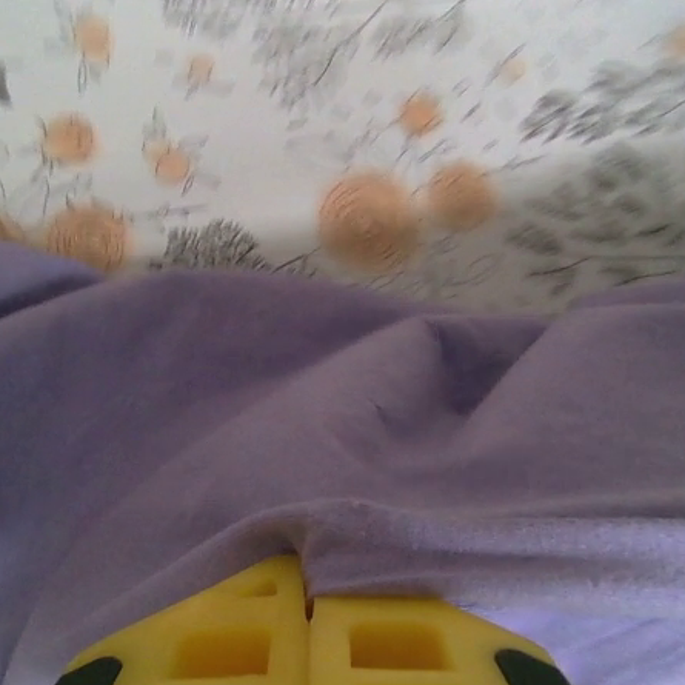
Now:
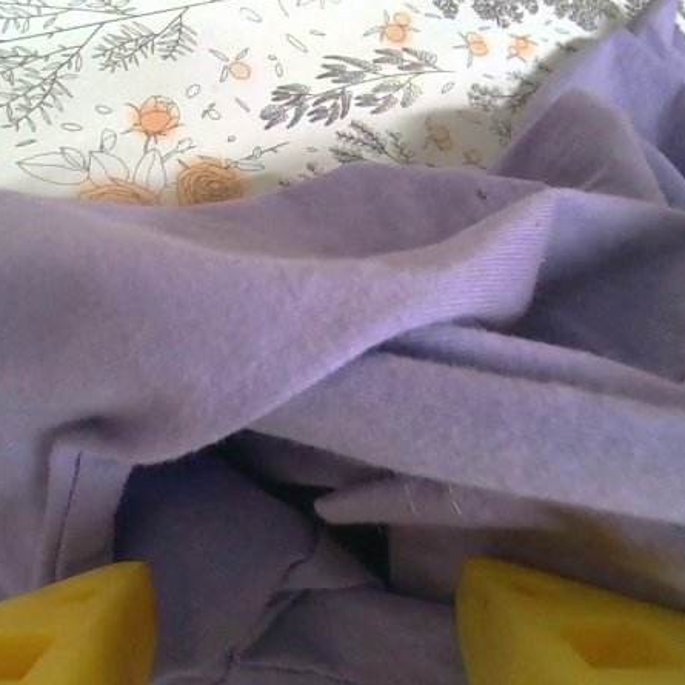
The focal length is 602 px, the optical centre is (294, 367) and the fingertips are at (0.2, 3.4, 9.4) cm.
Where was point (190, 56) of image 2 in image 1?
[464, 47]
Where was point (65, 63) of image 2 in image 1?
[343, 45]
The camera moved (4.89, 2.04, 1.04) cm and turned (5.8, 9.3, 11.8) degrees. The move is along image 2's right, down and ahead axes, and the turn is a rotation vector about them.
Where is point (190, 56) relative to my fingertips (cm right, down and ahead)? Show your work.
In image 1: (464, 47)
Lens distortion: small
With the camera's turn undone = (464, 47) rotated by (-5.8, -9.3, -11.8) degrees = (300, 111)
Shift in x = 300 - 190 = 110 px
Pixels from centre = 300 - 294 = 6 px
Depth = (focal length * move right - pixels from centre * move ahead) / shift = (602 * 4.89 - 6 * 1.04) / 110 = (2943.78 - 6.24) / 110 = 2937.54 / 110 = 26.7 cm
Right of the camera ~ -4.7 cm
Down from the camera ~ -14.0 cm
Offset = (right, down, depth) - fingertips = (-4.7, -14.0, 26.7) - (0.2, 3.4, 9.4) = (-4.9, -17.4, 17.3) cm
Between the fingers? no
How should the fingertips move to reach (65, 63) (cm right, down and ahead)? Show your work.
In image 1: (343, 45)
Lens distortion: small
With the camera's turn undone = (343, 45) rotated by (-5.8, -9.3, -11.8) degrees = (187, 124)
Shift in x = 187 - 65 = 122 px
Pixels from centre = 187 - 294 = -107 px
Depth = (focal length * move right - pixels from centre * move ahead) / shift = (602 * 4.89 - (-107) * 1.04) / 122 = (2943.78 - (-111.28)) / 122 = 3055.06 / 122 = 25.0 cm
Right of the camera ~ -9.6 cm
Down from the camera ~ -12.8 cm
Offset = (right, down, depth) - fingertips = (-9.6, -12.8, 25.0) - (0.2, 3.4, 9.4) = (-9.8, -16.2, 15.6) cm
Between the fingers? no
